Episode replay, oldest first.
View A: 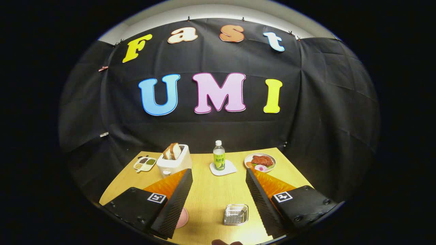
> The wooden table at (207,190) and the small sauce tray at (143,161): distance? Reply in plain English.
About 557 mm, straight-line.
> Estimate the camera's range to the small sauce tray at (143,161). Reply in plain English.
The camera is 652 mm from the small sauce tray at (143,161).
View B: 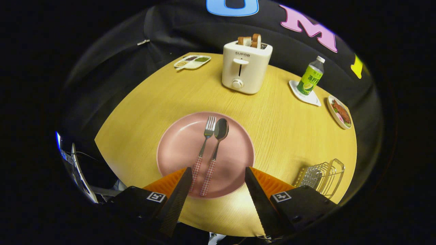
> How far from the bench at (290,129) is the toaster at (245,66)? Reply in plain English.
It comes to 224 mm.
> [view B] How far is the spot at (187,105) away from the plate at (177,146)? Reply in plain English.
Around 142 mm, point to point.
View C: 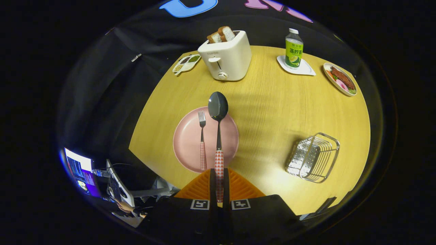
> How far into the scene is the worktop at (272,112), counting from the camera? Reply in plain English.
287 mm from the camera.
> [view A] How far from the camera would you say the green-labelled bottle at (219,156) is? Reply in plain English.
Estimated at 552 mm.
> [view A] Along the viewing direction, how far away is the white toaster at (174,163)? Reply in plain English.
Somewhere near 445 mm.
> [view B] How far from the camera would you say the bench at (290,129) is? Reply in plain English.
It's about 265 mm away.
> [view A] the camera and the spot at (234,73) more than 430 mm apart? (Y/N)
Y
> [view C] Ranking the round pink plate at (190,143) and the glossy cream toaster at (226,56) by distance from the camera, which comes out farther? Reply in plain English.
The round pink plate.
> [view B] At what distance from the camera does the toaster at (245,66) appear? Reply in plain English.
Estimated at 240 mm.
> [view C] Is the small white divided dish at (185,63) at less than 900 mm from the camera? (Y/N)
Y
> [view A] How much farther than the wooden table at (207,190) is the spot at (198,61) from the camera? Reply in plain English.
The spot at (198,61) sits 184 mm further back.
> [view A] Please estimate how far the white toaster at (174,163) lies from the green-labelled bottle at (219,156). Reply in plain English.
About 226 mm.
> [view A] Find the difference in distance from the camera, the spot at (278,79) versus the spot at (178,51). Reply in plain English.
Around 140 mm, I think.
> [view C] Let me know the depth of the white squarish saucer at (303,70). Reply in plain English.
It's 282 mm away.
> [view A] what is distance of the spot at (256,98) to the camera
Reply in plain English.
Its depth is about 761 mm.
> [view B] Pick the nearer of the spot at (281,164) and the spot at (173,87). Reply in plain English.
That would be the spot at (281,164).
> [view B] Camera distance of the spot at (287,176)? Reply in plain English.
Its depth is about 197 mm.
